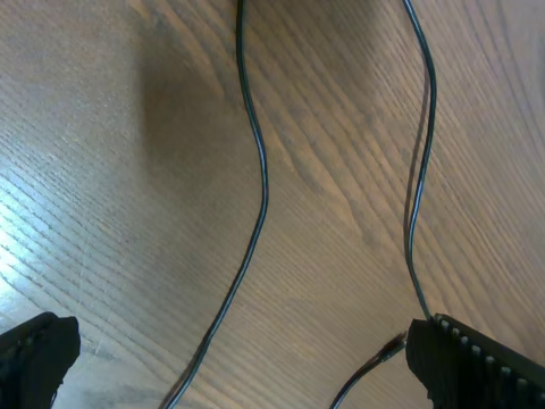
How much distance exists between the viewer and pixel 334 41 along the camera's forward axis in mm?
267

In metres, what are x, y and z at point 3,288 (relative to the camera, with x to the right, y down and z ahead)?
(-0.162, 0.050, 0.209)

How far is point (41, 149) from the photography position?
203mm

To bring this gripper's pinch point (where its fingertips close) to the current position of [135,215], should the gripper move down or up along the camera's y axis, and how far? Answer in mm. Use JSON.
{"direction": "up", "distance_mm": 27}

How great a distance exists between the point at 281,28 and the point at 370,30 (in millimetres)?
73

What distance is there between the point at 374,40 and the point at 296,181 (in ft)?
0.394

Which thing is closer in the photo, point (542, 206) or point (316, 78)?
point (316, 78)

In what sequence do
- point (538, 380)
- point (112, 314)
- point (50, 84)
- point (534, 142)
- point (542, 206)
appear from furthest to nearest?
point (542, 206) → point (534, 142) → point (112, 314) → point (50, 84) → point (538, 380)

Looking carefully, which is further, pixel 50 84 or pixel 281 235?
pixel 281 235

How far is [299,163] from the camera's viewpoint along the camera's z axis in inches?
10.82

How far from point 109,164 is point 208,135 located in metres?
0.065

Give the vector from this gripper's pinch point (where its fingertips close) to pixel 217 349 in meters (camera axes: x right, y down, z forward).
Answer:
(-0.034, 0.077, 0.184)

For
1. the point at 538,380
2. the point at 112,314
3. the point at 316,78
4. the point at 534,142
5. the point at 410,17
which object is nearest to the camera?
the point at 538,380

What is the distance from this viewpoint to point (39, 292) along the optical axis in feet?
0.714

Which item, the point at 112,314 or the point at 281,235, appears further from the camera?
the point at 281,235

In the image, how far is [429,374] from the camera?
0.316ft

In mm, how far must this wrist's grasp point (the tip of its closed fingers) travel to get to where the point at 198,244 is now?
166

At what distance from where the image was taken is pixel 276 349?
30.2cm

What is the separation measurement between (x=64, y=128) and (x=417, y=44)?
0.869 feet

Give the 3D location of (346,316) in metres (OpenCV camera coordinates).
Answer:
(0.064, 0.097, 0.325)

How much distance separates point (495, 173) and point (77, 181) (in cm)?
36.2

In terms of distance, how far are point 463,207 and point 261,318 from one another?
8.53 inches

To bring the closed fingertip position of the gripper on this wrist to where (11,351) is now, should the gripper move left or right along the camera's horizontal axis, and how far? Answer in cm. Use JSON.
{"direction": "left", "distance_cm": 4.5}

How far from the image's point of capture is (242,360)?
290 millimetres

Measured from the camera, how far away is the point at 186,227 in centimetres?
24.9

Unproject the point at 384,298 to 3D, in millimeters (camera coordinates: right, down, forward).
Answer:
(100, 84, 339)

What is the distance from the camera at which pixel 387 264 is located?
1.090 feet
